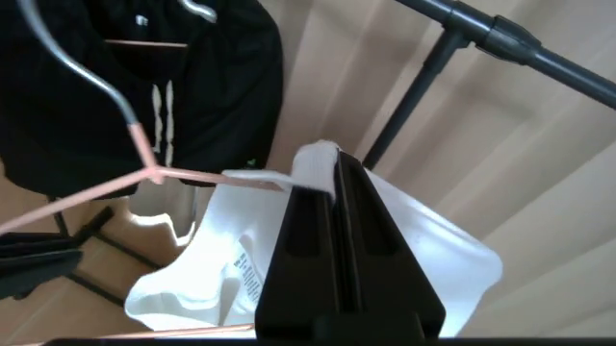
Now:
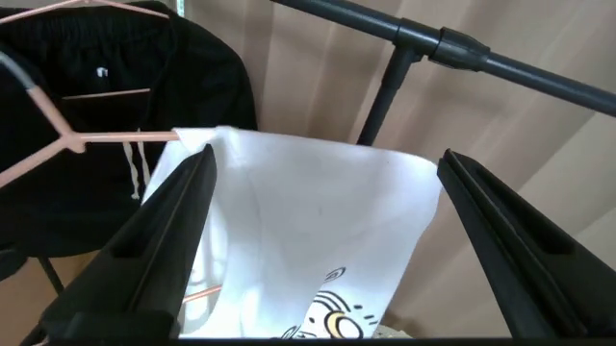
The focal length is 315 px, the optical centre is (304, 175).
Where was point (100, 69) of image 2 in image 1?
[140, 17]
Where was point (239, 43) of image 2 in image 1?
[277, 13]
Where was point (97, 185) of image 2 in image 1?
[122, 132]
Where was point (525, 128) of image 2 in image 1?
[550, 138]
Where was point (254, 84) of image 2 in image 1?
[286, 57]
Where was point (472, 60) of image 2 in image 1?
[520, 52]
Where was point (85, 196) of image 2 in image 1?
[108, 142]
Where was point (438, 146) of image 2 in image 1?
[457, 147]
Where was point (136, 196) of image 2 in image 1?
[157, 150]
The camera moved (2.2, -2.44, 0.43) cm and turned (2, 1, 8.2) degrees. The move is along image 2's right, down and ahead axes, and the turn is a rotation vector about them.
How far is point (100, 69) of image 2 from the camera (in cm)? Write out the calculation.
In image 1: (140, 17)
Lens distortion: small
Without the rotation = (140, 17) rotated by (-2, -1, -8.2) degrees = (116, 54)
Parallax in x = 116 − 100 = 16 px
Pixels from centre = 116 − 304 = -188 px
Depth = (focal length × move right − pixels from centre × move ahead) ÷ parallax = (315 × 2.2 − (-188) × 0.43) ÷ 16 = (693 − (-80.84)) ÷ 16 = 773.84 ÷ 16 = 48.4 cm
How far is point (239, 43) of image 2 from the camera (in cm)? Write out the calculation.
In image 1: (277, 13)
Lens distortion: small
Without the rotation = (277, 13) rotated by (-2, -1, -8.2) degrees = (250, 32)
Parallax in x = 250 − 239 = 11 px
Pixels from centre = 250 − 304 = -54 px
Depth = (focal length × move right − pixels from centre × move ahead) ÷ parallax = (315 × 2.2 − (-54) × 0.43) ÷ 11 = (693 − (-23.22)) ÷ 11 = 716.22 ÷ 11 = 65.1 cm
